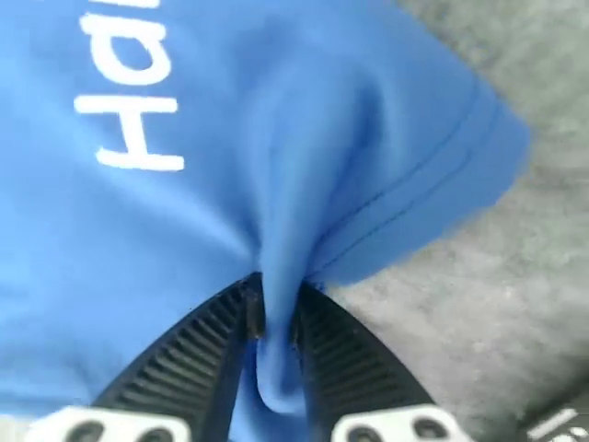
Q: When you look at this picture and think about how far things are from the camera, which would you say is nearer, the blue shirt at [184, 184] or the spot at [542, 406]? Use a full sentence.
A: Measured from the camera, the closer of the blue shirt at [184, 184] and the spot at [542, 406] is the blue shirt at [184, 184].
